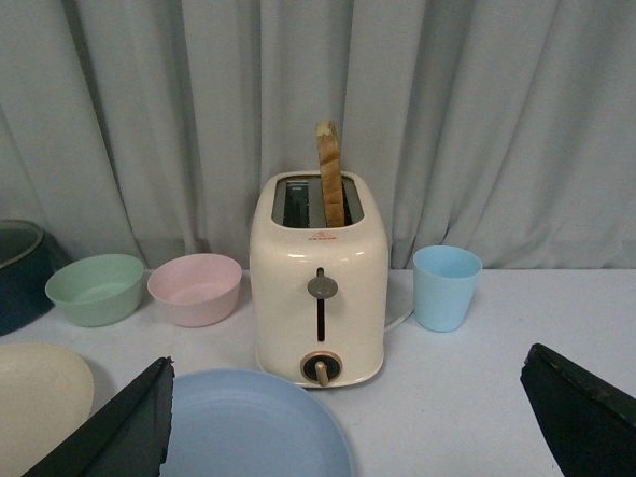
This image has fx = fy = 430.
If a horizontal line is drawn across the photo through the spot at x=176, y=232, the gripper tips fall below it.
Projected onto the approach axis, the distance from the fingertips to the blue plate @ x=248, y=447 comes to 16.8 cm.
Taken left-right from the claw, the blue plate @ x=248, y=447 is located 5.1 cm left.
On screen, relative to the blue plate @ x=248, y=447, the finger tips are higher.
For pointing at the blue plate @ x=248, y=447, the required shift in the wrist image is down.
